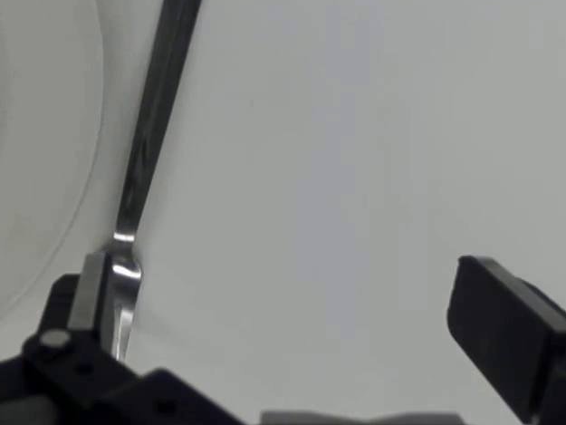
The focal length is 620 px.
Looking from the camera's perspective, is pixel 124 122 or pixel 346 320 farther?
pixel 346 320

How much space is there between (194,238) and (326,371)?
0.092 metres

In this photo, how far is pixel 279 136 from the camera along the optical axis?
280mm

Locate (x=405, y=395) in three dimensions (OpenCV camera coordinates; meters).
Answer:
(0.057, 0.089, 0.321)

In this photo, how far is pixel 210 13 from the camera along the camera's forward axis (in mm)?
262

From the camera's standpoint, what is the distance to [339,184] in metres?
0.292

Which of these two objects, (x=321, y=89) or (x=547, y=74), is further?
(x=547, y=74)

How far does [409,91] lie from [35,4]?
0.547ft

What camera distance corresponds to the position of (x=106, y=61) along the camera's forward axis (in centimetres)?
25.4

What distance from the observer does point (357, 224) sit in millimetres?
298

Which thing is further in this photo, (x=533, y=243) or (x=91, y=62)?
(x=533, y=243)

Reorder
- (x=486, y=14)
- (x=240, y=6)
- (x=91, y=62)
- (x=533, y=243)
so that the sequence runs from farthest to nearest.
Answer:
(x=533, y=243), (x=486, y=14), (x=240, y=6), (x=91, y=62)

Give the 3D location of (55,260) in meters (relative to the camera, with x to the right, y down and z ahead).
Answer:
(-0.100, 0.021, 0.261)

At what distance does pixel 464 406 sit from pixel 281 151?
15.8cm

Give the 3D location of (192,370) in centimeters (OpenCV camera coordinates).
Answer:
(-4.2, 7.4, 28.9)

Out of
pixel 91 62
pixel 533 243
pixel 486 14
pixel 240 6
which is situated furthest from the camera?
pixel 533 243

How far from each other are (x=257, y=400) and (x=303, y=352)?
3.2cm

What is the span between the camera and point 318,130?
11.20 inches

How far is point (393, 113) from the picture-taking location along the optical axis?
292 millimetres

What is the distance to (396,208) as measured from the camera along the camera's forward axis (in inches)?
11.87

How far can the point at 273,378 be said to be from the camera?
0.987 feet

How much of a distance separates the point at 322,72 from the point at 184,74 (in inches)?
2.41

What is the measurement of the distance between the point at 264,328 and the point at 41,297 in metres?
0.104
